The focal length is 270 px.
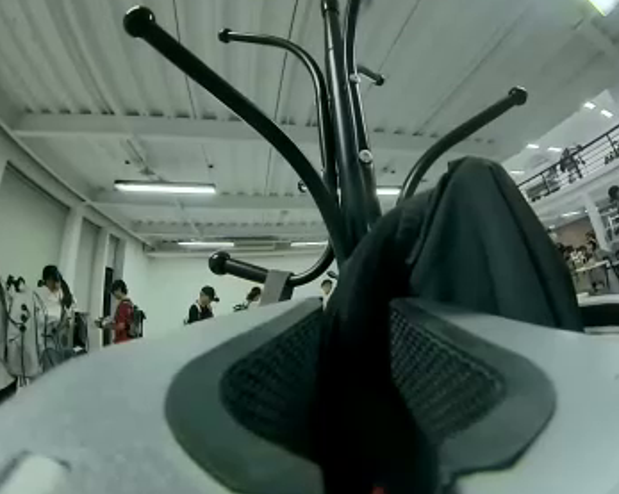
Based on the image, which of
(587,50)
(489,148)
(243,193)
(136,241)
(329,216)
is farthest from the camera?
(136,241)

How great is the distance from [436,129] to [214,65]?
235.2cm

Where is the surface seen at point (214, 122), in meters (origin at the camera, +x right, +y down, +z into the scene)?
(-0.915, -1.102, 2.301)

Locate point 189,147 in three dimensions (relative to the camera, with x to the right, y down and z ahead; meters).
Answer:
(-1.321, -1.005, 2.727)

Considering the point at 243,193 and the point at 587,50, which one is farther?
the point at 243,193

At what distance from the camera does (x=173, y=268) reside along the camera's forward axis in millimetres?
4758

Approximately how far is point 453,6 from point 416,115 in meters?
1.25

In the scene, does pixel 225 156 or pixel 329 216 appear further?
pixel 225 156

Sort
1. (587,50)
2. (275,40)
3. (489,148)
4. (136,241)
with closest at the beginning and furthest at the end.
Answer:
(275,40) → (587,50) → (489,148) → (136,241)

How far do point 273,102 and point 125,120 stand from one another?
1.42 m

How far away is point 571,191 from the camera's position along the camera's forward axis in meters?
2.96

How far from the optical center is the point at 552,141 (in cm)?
277.0

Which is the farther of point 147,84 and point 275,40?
point 147,84

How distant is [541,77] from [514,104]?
9.146 ft

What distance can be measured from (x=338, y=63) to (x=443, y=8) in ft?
5.75

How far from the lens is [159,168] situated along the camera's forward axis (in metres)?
3.17

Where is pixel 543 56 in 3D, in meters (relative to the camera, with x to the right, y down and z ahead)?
(1.983, -1.529, 1.362)

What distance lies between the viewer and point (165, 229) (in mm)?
4425

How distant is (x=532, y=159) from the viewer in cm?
306.9

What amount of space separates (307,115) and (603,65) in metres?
3.14

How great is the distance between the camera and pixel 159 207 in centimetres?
388.7

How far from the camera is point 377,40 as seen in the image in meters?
1.43

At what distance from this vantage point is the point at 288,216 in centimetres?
439.5
